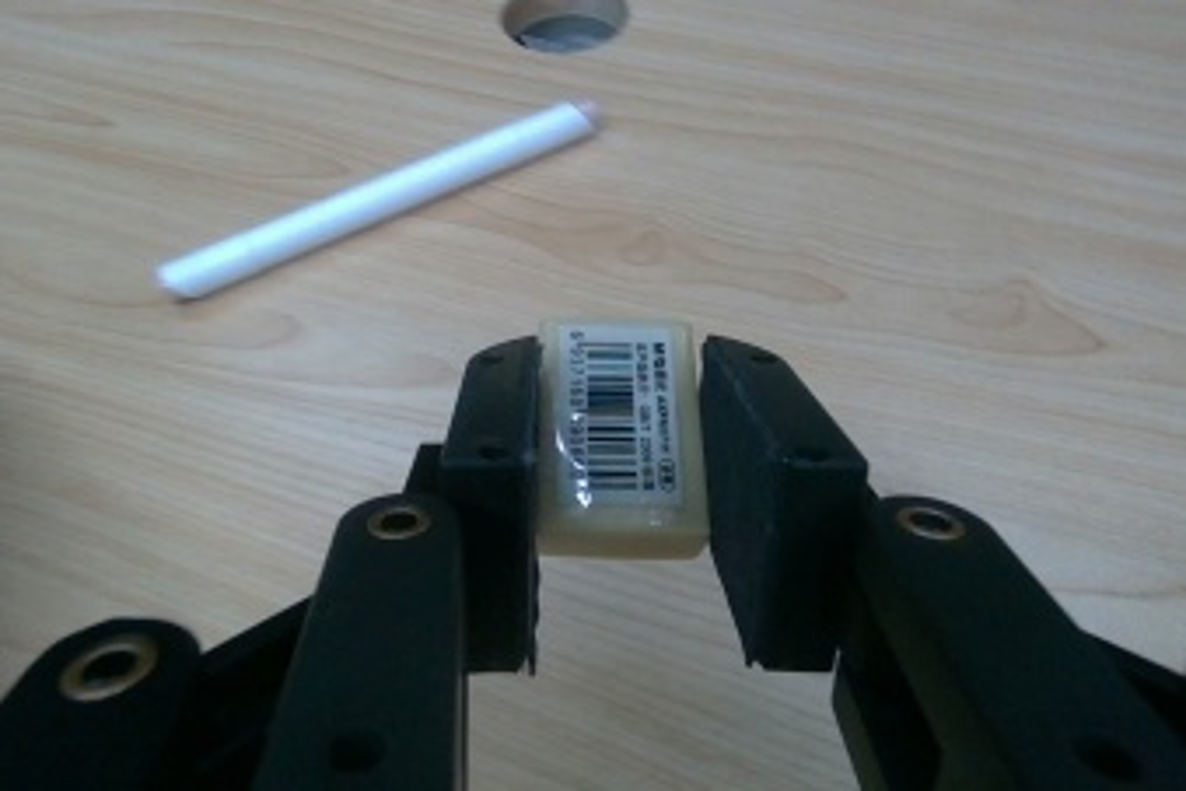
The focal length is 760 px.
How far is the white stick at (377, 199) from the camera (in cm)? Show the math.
Real size ≈ 14.2 cm
Endpoints: (166, 286), (594, 112)
Apparent size = √((594 − 166)² + (286 − 112)²) = 462 px
Distance from the camera = focal length × real size / apparent size = 760 × 14.2 / 462 = 23.4 cm
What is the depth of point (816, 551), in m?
0.075
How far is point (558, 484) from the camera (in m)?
0.092
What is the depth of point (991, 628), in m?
0.057
